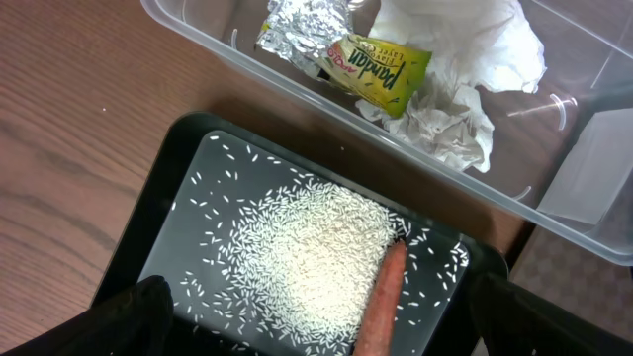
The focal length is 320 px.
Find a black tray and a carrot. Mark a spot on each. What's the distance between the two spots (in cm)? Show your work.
Black tray: pixel (152, 253), depth ≈ 26.4 cm
Carrot: pixel (372, 316), depth ≈ 25.3 cm
Gap in the image plane ≈ 18.6 cm
Depth gap = 26.4 - 25.3 = 1.1 cm
Total distance = √(gap in the image plane² + depth gap²) = √(18.6² + 1.1²) = 18.6 cm
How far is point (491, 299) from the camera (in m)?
0.087
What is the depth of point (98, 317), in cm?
6.7
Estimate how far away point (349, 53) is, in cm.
24.1
